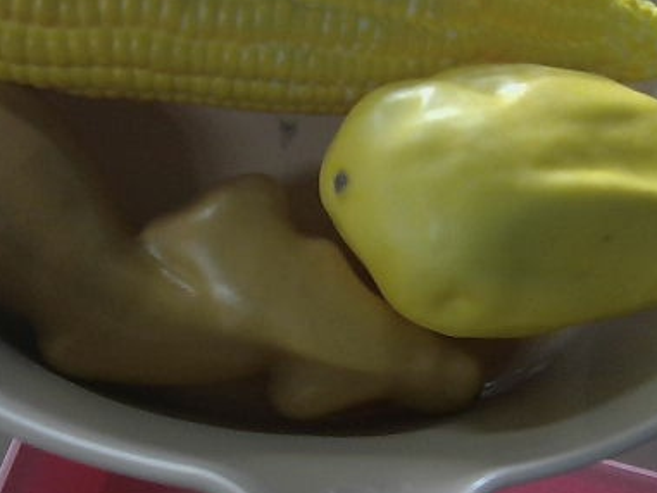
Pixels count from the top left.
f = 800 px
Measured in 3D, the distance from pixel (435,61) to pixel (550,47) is 2.7 cm.
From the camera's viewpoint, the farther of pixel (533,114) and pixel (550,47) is pixel (550,47).
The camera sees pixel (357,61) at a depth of 15.6 cm.
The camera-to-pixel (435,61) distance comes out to 15.8 cm.
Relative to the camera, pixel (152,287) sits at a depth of 14.7 cm.
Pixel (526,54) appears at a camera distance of 16.5 cm.
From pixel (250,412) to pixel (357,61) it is 7.2 cm.
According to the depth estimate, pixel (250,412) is 16.0 cm from the camera.
